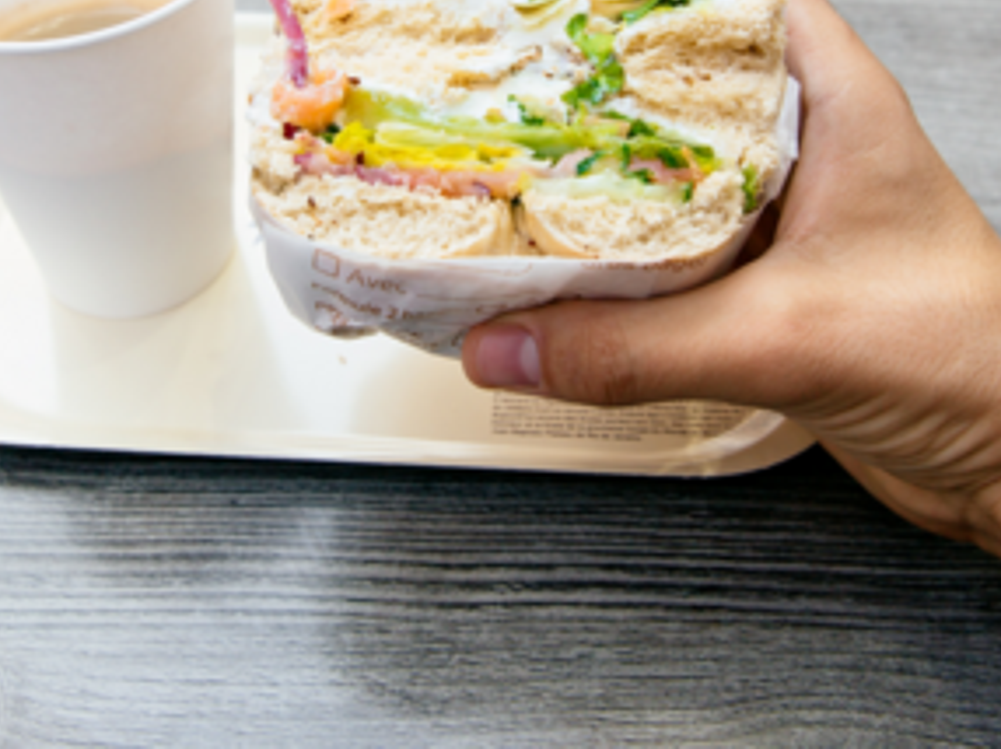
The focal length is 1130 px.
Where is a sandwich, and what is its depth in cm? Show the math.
Position in the image: (523, 61)
Edges: (257, 96), (782, 40)
Size in pixels = sqrt((782 - 257)^2 + (96 - 40)^2) = 528 px
Real size ≈ 11.9 cm
Distance from the camera = focal length * real size / size in pixels = 1130 * 11.9 / 528 = 25.5 cm
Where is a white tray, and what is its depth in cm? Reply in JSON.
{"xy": [243, 372], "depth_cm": 28.6}
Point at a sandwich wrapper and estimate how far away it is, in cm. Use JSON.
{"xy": [491, 281], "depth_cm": 22.9}
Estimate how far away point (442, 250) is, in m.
0.23
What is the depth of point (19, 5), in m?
0.29
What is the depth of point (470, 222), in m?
0.23
